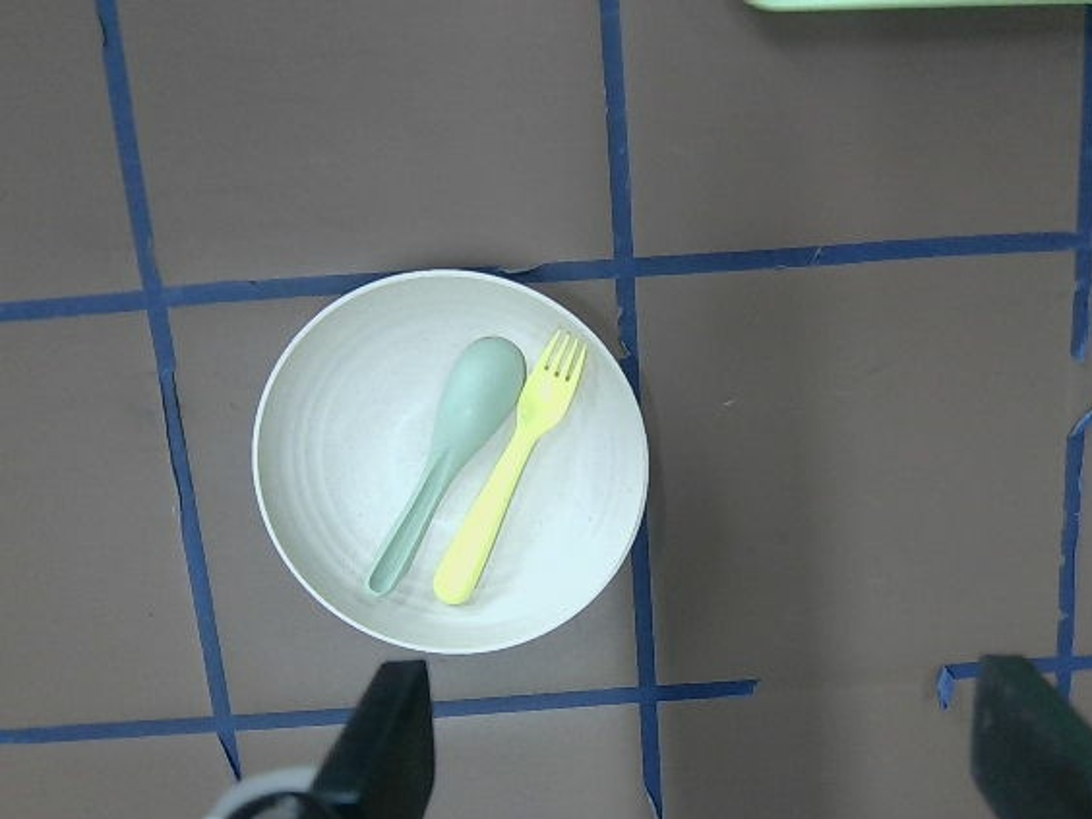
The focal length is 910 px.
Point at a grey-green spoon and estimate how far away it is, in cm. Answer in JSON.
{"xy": [485, 386], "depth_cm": 46.4}
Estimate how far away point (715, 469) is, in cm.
49.1
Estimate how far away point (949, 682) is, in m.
0.52
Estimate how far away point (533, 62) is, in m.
0.44
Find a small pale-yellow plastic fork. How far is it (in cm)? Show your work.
Location: (552, 382)
Edges: (443, 601), (576, 336)
Apparent span = √((576 − 443)² + (601 − 336)²) = 297 px
Physical span ≈ 15.9 cm
Depth = focal length × physical span / apparent span = 910 × 15.9 / 297 = 48.7 cm
